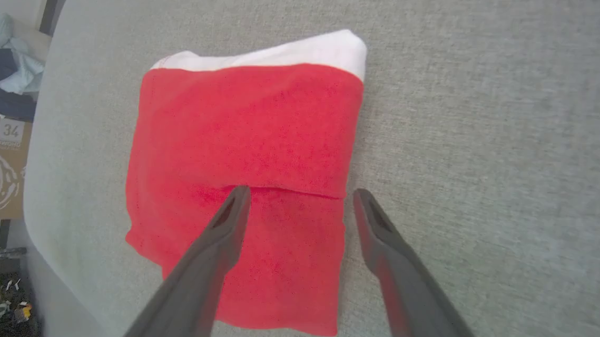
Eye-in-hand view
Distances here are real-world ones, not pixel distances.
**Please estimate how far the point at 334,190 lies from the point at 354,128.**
Approx. 3.1 centimetres

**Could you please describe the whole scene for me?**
A folded red cloth with a white strip showing along its top edge lies on a grey, speckled surface. Two dark gripper fingers reach in from the bottom of the view, over and beside the cloth. At the left, beyond the edge of the surface, there is part of a brown cardboard box and some other dark and grey items.

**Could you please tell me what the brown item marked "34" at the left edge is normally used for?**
Storing or shipping things.

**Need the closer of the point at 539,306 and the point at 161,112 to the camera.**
The point at 539,306

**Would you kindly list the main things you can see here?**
Red and white cloth, grey surface, gripper fingers, cardboard box.

